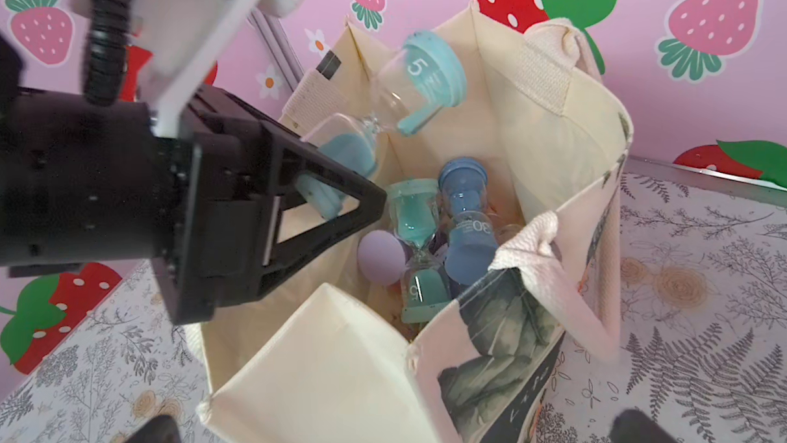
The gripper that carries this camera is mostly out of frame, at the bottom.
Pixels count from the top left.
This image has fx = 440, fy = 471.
L/R offset from the fingertips to the canvas bag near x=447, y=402	Right 22 mm.
the canvas bag ahead of fingertips along the approach axis	68 mm.
